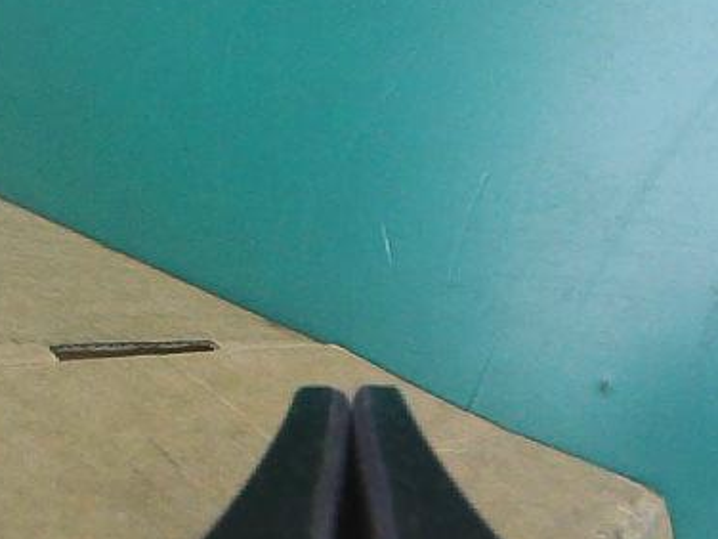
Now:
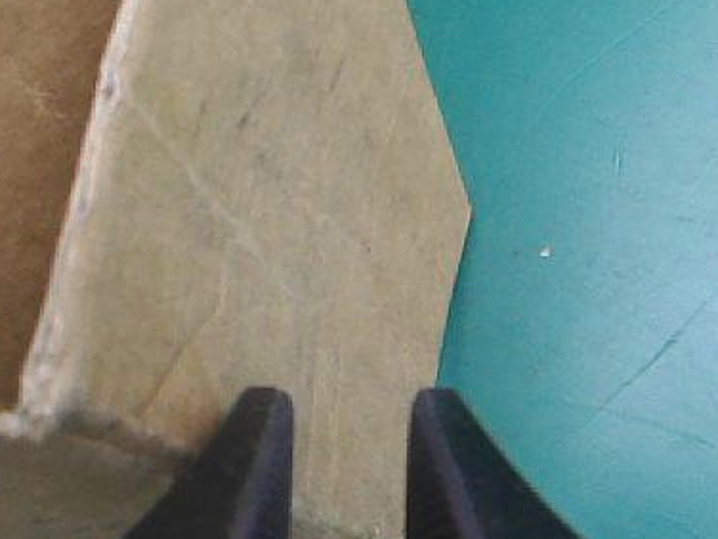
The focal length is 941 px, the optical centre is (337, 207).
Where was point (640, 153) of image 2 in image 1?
[414, 232]
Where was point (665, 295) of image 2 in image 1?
[467, 359]
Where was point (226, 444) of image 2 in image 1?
on the gripper
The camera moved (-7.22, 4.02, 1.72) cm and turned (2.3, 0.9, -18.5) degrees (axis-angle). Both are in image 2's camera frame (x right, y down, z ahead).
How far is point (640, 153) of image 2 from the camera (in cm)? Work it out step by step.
Match in image 1: (414, 232)
Lens distortion: small
Without the rotation = (414, 232) rotated by (-2.3, -0.9, 18.5) degrees = (382, 290)
Shift in x = 382 - 640 = -258 px
Pixels from centre = 382 - 337 = 45 px
Depth = (focal length × move right - pixels from centre × move ahead) / shift = (941 × (-7.22) - 45 × 1.72) / (-258) = (-6794.02 - 77.4) / (-258) = -6871.42 / (-258) = 26.6 cm
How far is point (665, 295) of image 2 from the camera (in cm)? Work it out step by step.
Match in image 1: (467, 359)
Lens distortion: small
Without the rotation = (467, 359) rotated by (-2.3, -0.9, 18.5) degrees = (392, 428)
Shift in x = 392 - 665 = -273 px
Pixels from centre = 392 - 337 = 55 px
Depth = (focal length × move right - pixels from centre × move ahead) / shift = (941 × (-7.22) - 55 × 1.72) / (-273) = (-6794.02 - 94.6) / (-273) = -6888.62 / (-273) = 25.2 cm
